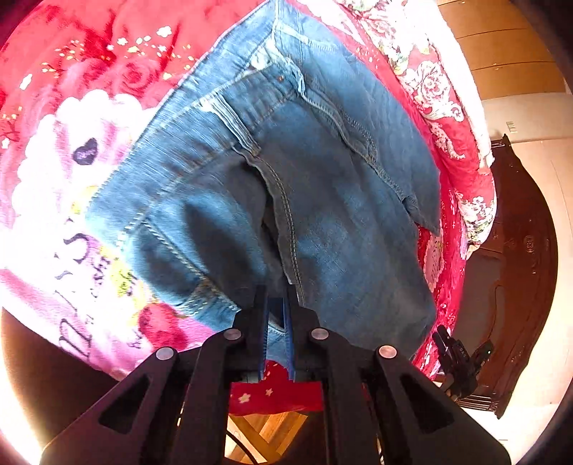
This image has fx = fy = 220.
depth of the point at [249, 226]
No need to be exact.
119 mm

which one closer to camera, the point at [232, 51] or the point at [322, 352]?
the point at [322, 352]

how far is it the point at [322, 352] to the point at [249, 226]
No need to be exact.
75 mm

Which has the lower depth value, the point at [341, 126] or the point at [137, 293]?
the point at [137, 293]

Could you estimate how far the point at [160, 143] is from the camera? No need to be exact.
98 mm

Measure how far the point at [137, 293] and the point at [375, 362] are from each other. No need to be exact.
128 mm

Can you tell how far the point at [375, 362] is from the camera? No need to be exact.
61 mm

